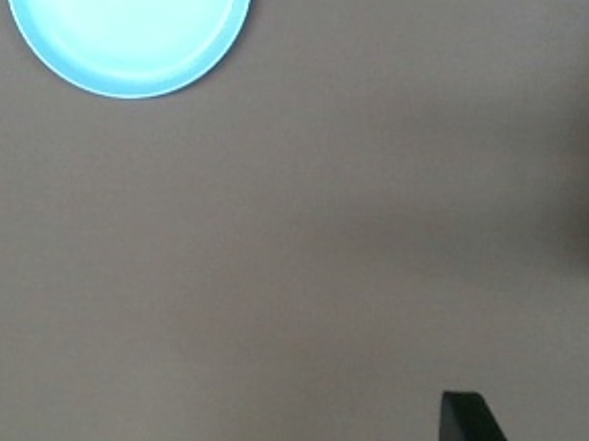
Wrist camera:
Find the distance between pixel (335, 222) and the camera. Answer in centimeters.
65.1
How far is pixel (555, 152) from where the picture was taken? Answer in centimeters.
64.4
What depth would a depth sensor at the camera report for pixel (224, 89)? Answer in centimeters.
61.6
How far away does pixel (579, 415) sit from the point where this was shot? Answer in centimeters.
70.8
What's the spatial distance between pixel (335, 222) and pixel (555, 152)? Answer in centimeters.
18.4
